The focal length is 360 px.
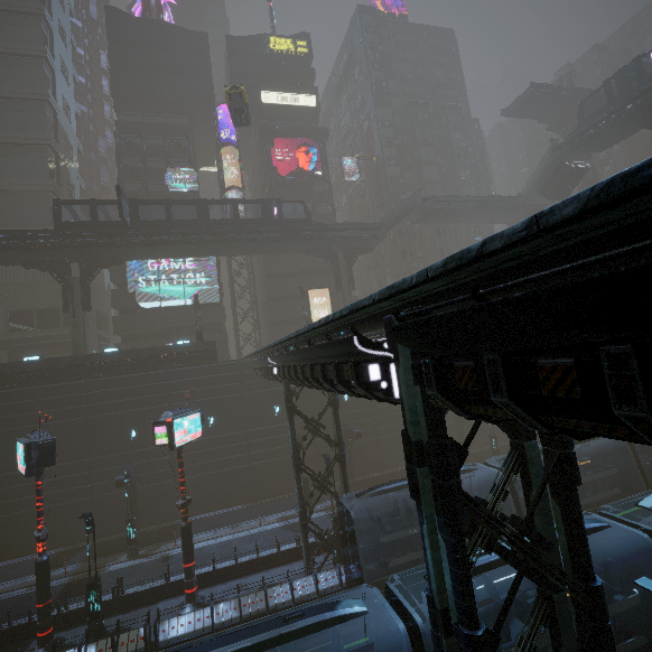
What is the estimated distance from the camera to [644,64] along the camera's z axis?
108 feet

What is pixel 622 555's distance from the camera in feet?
39.5

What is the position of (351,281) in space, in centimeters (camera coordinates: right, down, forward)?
(273, -498, 3981)

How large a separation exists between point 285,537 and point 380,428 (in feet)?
45.8

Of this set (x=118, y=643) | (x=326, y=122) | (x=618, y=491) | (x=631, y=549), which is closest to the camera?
(x=631, y=549)

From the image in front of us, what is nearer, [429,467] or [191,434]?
[429,467]

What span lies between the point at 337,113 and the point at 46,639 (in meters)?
71.5

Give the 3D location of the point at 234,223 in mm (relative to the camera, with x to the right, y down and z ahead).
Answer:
(-8701, -9747, 33417)

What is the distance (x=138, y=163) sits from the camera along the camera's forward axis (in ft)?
130

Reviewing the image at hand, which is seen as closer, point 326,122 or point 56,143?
point 56,143

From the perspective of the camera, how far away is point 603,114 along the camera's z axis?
34129 mm

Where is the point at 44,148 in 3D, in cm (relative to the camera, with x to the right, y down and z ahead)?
(-3501, -2207, 4280)

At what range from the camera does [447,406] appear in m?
5.47

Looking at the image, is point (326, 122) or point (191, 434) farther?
point (326, 122)

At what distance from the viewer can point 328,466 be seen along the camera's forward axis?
20443mm

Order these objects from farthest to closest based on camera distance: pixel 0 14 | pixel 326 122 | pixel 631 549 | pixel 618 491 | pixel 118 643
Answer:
pixel 326 122 → pixel 0 14 → pixel 618 491 → pixel 118 643 → pixel 631 549

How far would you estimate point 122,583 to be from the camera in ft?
62.5

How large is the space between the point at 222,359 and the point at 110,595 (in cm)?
2423

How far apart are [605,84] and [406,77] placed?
29.9 metres

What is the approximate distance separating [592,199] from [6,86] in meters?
63.6

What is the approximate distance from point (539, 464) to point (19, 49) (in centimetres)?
6666

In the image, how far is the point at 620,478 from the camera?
68.4 feet

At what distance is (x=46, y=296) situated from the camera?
41.0 metres
